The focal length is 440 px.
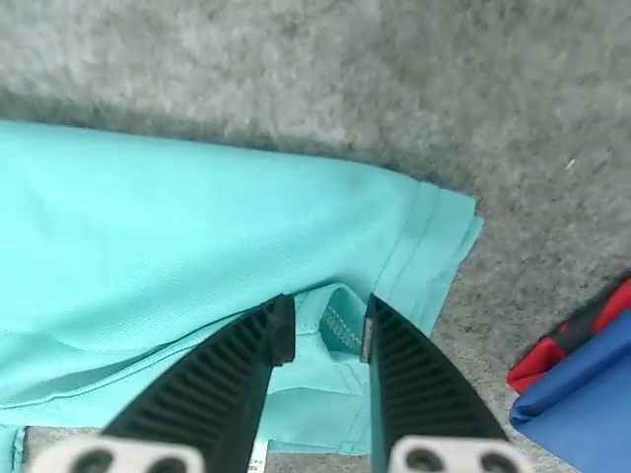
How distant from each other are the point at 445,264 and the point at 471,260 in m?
0.012

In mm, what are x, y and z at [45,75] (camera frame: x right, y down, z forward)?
(-90, -52, 144)

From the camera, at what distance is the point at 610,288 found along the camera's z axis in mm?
174

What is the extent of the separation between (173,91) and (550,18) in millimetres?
117

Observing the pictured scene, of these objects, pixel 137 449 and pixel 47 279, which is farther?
pixel 47 279

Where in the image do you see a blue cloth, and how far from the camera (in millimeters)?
[582, 384], 165 millimeters

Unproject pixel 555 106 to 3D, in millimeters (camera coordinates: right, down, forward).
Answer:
(73, -41, 141)

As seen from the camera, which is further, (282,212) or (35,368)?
(35,368)

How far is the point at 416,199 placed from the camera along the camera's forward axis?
15.5 cm

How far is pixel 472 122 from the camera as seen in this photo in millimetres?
145

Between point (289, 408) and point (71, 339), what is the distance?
9.9 cm

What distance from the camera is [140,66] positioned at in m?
0.142

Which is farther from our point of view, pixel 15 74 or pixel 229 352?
pixel 15 74

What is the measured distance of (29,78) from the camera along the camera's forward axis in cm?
14.5

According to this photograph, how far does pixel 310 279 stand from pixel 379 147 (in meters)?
0.052

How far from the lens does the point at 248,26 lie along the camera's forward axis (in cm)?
13.5

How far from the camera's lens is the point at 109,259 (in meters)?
0.160

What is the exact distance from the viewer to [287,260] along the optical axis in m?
0.157
